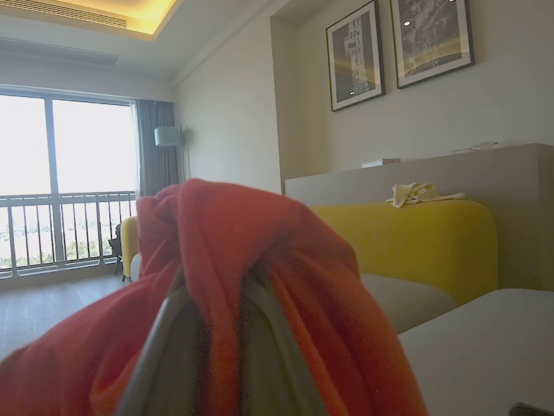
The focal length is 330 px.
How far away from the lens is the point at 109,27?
236.1 centimetres

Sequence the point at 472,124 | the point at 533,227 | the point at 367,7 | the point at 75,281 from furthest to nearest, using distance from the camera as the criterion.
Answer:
the point at 75,281 → the point at 367,7 → the point at 472,124 → the point at 533,227

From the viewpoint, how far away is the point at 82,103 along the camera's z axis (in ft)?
10.151

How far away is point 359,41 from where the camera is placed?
6.684 ft

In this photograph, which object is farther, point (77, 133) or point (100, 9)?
point (77, 133)

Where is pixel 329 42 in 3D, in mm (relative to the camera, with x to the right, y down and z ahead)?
(345, -1101, 2202)

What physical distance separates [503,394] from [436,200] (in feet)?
3.114

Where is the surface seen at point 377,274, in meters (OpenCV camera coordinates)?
(0.422, 0.284, 1.475)

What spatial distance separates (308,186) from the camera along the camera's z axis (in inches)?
84.71

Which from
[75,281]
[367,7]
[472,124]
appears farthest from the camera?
[75,281]

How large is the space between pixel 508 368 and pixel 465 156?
3.433ft

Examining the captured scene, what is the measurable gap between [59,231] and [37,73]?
1505 millimetres

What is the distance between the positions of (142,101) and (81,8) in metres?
1.163

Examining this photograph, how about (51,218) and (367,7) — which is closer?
(367,7)

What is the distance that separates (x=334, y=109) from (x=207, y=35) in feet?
4.458

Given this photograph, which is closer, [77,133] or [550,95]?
[550,95]

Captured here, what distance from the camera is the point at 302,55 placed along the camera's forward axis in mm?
2404

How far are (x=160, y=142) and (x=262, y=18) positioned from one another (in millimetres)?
1626

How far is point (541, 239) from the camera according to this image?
1.317 m

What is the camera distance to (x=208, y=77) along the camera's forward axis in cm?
294.9

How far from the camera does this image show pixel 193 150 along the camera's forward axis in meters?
3.301

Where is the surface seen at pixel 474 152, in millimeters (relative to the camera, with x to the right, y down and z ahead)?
(805, -230, 1442)

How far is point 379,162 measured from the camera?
1.959m
